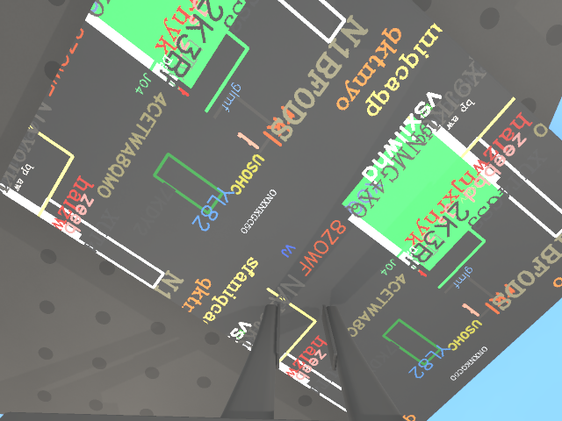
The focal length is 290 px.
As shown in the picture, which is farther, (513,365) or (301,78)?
(513,365)

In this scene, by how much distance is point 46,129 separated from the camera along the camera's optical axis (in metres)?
0.113

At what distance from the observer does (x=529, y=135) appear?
0.112m

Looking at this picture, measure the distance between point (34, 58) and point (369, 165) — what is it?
0.472ft

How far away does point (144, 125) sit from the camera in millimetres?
112

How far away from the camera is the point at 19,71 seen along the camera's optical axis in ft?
0.393

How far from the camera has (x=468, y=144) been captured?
11.3cm

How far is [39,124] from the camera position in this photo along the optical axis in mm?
112

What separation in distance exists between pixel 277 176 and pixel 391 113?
50 millimetres

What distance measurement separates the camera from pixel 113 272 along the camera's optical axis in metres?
0.141

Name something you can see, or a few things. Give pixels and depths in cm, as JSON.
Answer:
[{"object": "book", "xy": [306, 181], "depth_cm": 11.7}]

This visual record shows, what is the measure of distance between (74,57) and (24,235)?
0.288 ft

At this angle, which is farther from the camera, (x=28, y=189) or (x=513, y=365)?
(x=513, y=365)

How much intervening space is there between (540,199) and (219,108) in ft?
0.442

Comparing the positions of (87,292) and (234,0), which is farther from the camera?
(87,292)

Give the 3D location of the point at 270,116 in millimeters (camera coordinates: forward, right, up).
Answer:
(111, -4, 36)

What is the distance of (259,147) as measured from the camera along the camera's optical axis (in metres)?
0.114

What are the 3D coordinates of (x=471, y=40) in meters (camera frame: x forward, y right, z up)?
(0.116, 0.077, 0.069)
